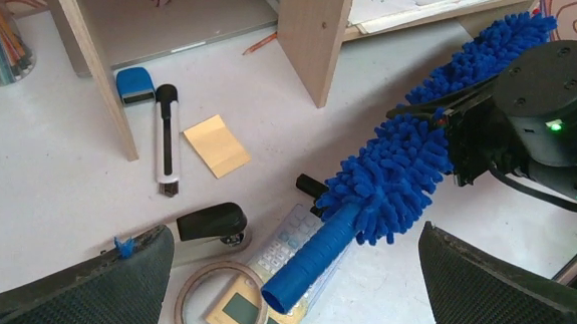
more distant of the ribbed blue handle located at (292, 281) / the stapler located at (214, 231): The stapler.
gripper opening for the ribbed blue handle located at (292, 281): 22 mm.
